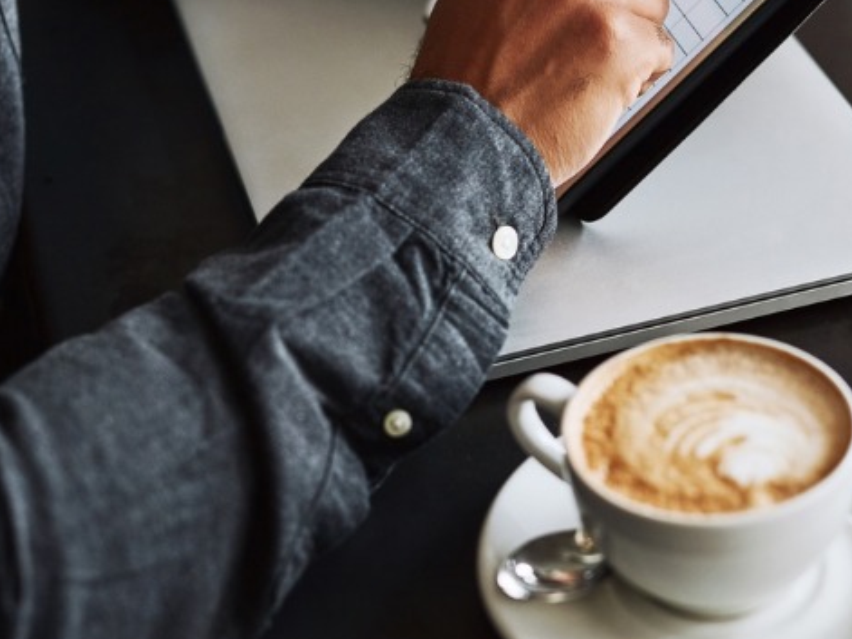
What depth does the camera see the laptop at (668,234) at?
about 88.9cm
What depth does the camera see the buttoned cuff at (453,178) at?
about 81.7cm
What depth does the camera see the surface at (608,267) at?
about 87.7cm
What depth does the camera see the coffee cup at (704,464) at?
about 73.0cm
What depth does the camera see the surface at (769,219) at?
about 89.0cm
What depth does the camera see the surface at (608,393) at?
about 75.7cm
